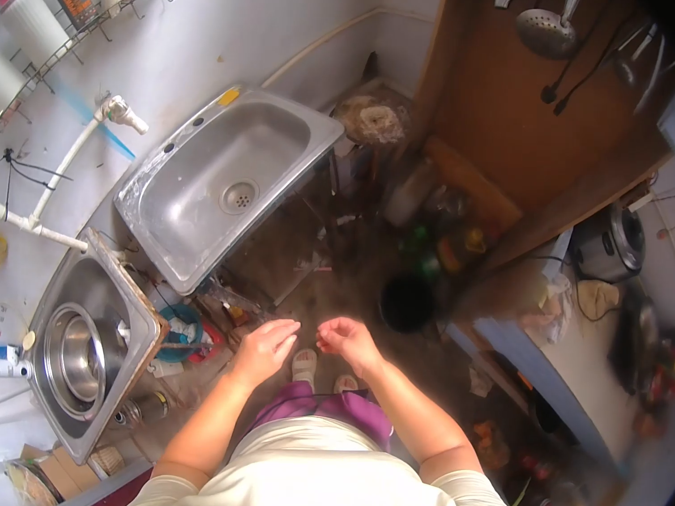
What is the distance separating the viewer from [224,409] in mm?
325

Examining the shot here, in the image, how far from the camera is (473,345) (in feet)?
3.636

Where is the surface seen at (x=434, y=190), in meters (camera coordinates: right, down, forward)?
(0.420, -0.275, 1.126)

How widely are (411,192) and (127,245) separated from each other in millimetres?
1082

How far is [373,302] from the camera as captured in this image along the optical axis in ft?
4.321

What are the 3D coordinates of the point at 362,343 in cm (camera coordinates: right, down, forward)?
(4.1, 14.1, 41.6)

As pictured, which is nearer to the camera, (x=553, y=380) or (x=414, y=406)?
(x=414, y=406)

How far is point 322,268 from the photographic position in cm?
129.6

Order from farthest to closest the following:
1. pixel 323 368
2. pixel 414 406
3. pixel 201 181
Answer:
pixel 323 368 → pixel 201 181 → pixel 414 406

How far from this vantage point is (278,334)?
378mm

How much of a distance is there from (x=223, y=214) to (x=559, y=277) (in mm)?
905

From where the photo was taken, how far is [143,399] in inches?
37.70

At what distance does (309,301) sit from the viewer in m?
1.287

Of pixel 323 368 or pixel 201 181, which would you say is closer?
pixel 201 181

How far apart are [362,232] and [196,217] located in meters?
0.845

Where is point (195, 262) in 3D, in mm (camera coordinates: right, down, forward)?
(-251, 15, 443)

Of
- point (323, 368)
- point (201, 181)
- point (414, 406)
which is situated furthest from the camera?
point (323, 368)

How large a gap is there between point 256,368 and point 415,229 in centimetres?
100.8

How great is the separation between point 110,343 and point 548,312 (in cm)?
112.2

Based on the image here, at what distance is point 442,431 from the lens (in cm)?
31.5

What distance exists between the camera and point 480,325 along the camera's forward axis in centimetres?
85.3

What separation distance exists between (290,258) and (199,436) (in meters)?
0.992
